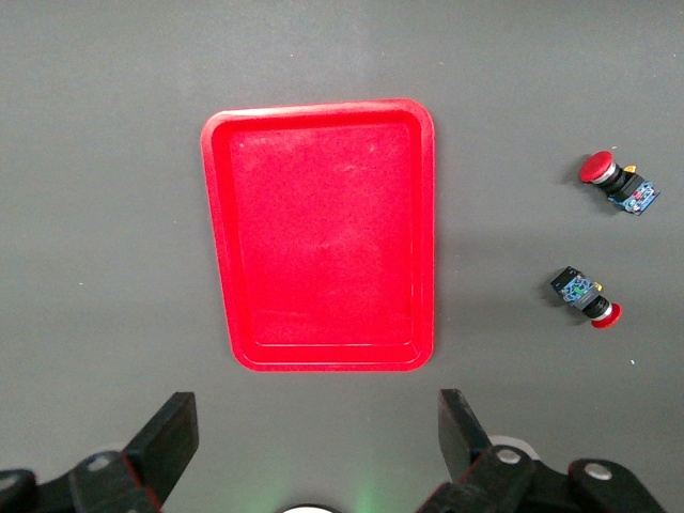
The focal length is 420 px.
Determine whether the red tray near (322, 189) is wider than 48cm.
No.
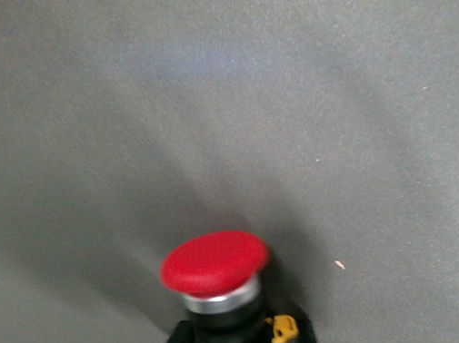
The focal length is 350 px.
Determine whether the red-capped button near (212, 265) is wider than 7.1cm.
No.
